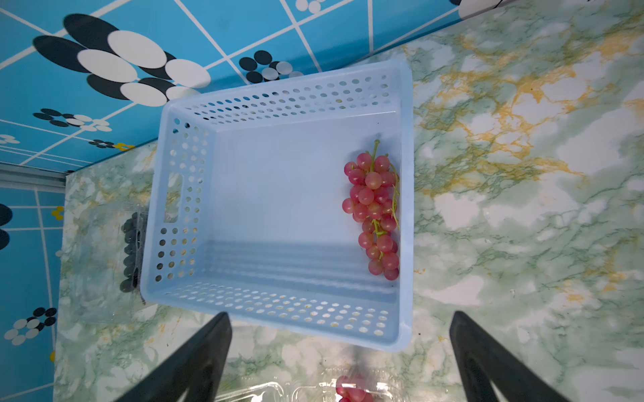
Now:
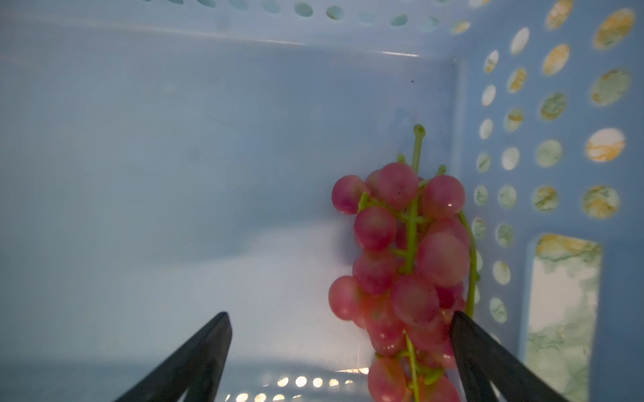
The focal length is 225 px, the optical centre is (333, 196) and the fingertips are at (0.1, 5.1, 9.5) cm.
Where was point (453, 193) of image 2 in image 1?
[384, 161]
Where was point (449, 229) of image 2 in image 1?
[383, 173]
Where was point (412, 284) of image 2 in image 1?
[369, 194]
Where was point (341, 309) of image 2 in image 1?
[346, 208]
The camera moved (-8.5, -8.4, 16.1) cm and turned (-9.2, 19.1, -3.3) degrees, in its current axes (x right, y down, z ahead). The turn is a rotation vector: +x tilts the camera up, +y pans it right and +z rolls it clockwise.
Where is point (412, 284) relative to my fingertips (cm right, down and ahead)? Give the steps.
Match in image 1: (369, 194)
Lens distortion: small
With the camera's turn undone = (369, 194) rotated by (9.2, -19.1, 3.3) degrees = (294, 157)
Parallax in y = 157 - 284 = -127 px
Pixels from centre = 157 - 196 = -39 px
Depth = (focal length * move down - pixels from centre * move ahead) / parallax = (225 * (-8.4) - (-39) * 16.1) / (-127) = (-1890 - (-627.9)) / (-127) = -1262.1 / (-127) = 9.9 cm
Right of the camera ≈ 3.4 cm
Down from the camera ≈ 3.6 cm
From the fingertips = (right, down, depth) - fingertips = (3.4, 3.6, 9.9) - (0.1, 5.1, 9.5) = (3.3, -1.5, 0.4) cm
Between the fingers? maybe
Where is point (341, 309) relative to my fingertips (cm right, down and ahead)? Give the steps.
Match in image 1: (346, 208)
Lens distortion: small
With the camera's turn undone = (346, 208) rotated by (9.2, -19.1, 3.3) degrees = (269, 170)
Parallax in y = 170 - 309 = -139 px
Pixels from centre = 170 - 196 = -26 px
Depth = (focal length * move down - pixels from centre * move ahead) / parallax = (225 * (-8.4) - (-26) * 16.1) / (-139) = (-1890 - (-418.6)) / (-139) = -1471.4 / (-139) = 10.6 cm
Right of the camera ≈ 0.3 cm
Down from the camera ≈ 5.0 cm
From the fingertips = (right, down, depth) - fingertips = (0.3, 5.0, 10.6) - (0.1, 5.1, 9.5) = (0.2, -0.1, 1.1) cm
Between the fingers? maybe
